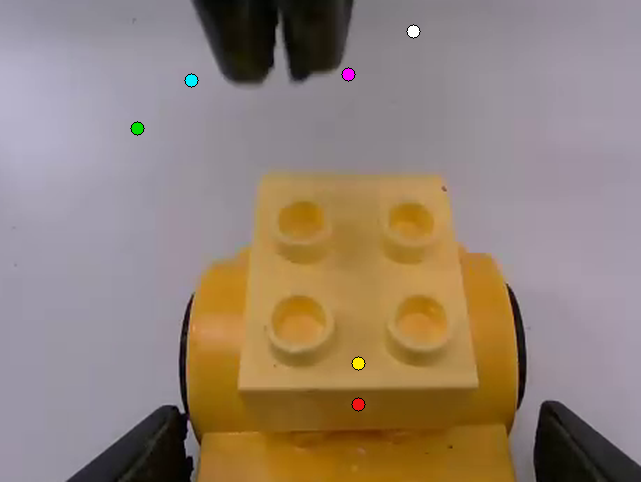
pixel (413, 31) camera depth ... 20.9 centimeters
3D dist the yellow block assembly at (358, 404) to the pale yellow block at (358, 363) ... 0.7 centimeters
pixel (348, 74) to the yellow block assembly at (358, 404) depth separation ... 11.4 centimeters
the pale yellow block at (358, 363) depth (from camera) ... 7.7 centimeters
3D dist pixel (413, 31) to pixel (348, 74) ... 3.8 centimeters
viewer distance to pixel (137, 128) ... 18.0 centimeters
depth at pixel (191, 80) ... 19.7 centimeters
